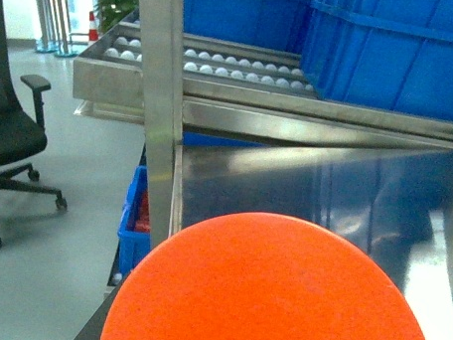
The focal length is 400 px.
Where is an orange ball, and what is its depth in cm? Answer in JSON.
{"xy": [255, 319], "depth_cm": 6.3}
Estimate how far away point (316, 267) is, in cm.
6.5
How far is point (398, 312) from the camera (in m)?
0.065
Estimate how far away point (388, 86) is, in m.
0.763
